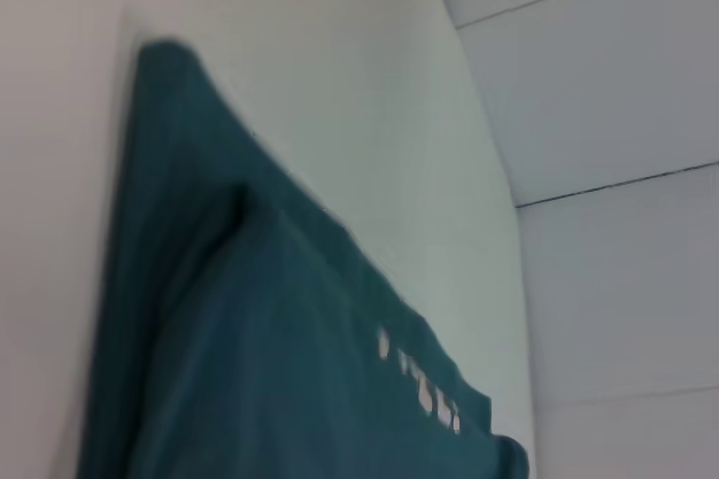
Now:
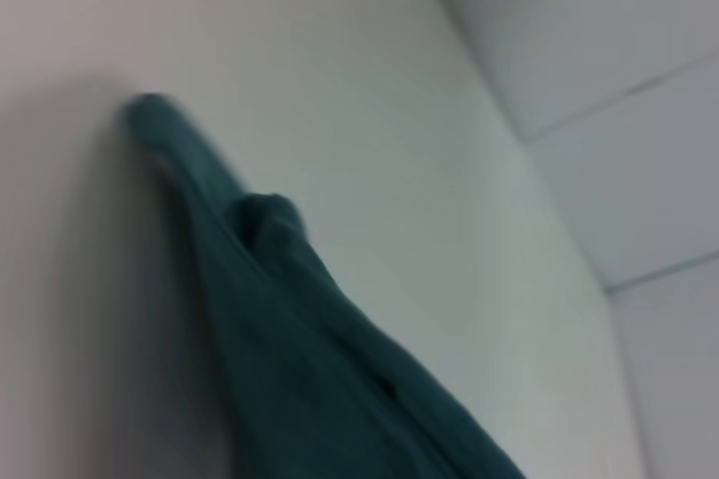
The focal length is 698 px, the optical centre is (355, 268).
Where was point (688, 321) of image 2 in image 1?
[589, 245]
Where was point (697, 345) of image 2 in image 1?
[593, 269]
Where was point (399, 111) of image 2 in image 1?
out of view
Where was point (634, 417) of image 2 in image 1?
[523, 331]
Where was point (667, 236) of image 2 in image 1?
[584, 160]
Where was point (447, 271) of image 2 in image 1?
[372, 129]
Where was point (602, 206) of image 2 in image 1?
[528, 118]
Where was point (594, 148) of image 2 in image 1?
[532, 54]
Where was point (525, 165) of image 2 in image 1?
[461, 61]
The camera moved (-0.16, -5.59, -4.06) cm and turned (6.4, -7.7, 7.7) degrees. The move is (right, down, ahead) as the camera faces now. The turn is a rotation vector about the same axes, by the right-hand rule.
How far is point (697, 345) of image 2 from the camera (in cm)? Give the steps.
Match in image 1: (593, 269)
Lens distortion: small
Corrected for the turn = (593, 269) rotated by (-6.4, 7.7, -7.7) degrees = (708, 309)
Shift in y = 309 - 345 = -36 px
Pixels from centre = 309 - 268 = 41 px
Depth = (focal length * move down - pixels from centre * move ahead) / shift = (698 * (-5.59) - 41 * (-4.06)) / (-36) = (-3901.82 - (-166.46)) / (-36) = -3735.36 / (-36) = 103.8 cm
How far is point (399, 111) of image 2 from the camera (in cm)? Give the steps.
Match in image 1: out of view, so can't triangulate
Depth ≈ 61.5 cm
